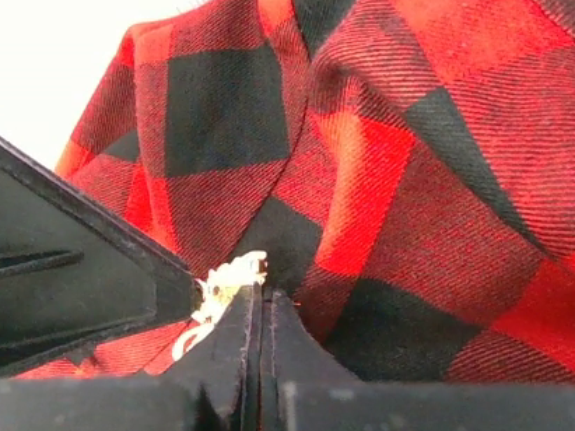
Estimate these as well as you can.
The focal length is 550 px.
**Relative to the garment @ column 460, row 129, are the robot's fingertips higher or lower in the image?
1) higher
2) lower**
2)

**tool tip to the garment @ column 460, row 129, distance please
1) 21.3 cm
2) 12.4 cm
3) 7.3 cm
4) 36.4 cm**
3)

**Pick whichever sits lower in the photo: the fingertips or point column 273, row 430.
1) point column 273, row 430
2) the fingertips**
1)

